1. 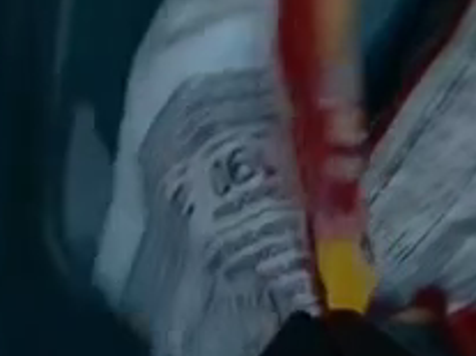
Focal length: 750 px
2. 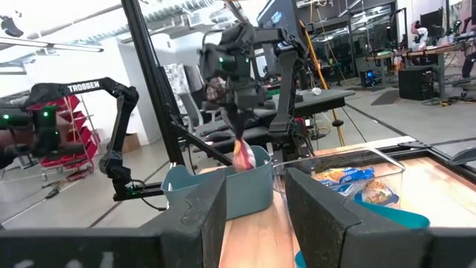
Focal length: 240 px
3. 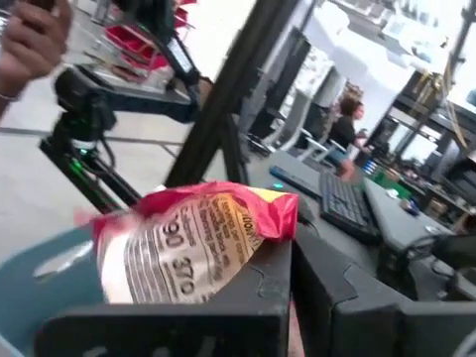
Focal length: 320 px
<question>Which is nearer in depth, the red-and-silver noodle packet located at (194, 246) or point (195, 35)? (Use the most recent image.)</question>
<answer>The red-and-silver noodle packet located at (194, 246).</answer>
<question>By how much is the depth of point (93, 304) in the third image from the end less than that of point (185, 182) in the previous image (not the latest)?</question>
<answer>429mm.</answer>
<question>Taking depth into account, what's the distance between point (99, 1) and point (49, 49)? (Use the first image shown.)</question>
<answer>23mm.</answer>
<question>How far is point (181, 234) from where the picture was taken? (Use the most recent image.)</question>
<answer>116mm.</answer>
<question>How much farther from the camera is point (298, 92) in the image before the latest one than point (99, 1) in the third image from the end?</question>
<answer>1011mm.</answer>
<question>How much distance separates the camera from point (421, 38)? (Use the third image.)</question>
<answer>4344mm.</answer>
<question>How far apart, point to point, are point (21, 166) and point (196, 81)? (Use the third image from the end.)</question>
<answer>126mm.</answer>
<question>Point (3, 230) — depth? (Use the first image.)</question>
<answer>225mm.</answer>
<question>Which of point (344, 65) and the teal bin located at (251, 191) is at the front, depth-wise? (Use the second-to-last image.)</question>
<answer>The teal bin located at (251, 191).</answer>
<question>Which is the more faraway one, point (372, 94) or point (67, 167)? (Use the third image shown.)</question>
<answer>Point (372, 94).</answer>
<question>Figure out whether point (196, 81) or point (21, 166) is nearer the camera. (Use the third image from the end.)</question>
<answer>Point (196, 81).</answer>
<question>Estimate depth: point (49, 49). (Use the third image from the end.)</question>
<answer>241mm.</answer>
